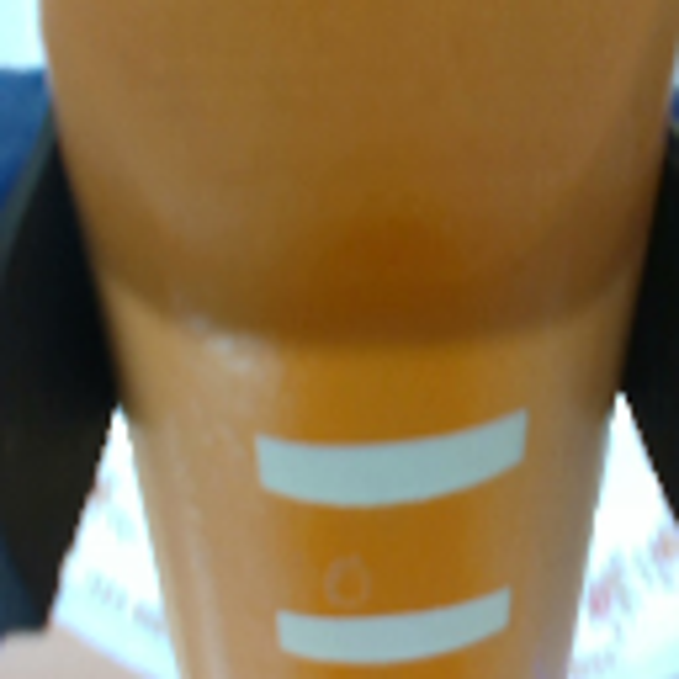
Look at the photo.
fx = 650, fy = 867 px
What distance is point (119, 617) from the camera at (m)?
0.213
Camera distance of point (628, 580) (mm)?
176
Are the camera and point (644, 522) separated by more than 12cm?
Yes
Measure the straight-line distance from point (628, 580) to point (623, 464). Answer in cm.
2.8
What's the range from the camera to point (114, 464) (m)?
0.179
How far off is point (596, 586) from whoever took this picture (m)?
0.179
